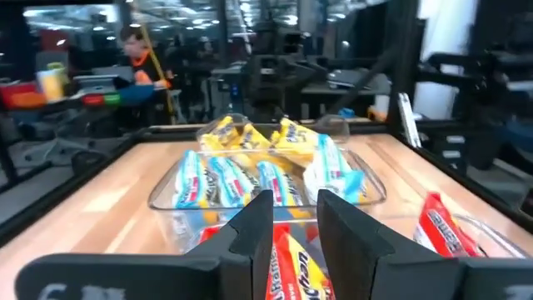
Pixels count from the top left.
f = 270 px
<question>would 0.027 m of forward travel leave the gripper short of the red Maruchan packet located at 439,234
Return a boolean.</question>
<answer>true</answer>
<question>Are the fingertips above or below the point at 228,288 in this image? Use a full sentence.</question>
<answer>The fingertips appear above the point at 228,288 in the image.</answer>
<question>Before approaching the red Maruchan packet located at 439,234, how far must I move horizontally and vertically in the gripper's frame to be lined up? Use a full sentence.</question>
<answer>It's 0.108 m to the right and 0.061 m down in the gripper's frame.</answer>
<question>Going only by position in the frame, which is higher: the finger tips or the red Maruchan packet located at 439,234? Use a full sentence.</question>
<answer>The finger tips are higher in the frame.</answer>
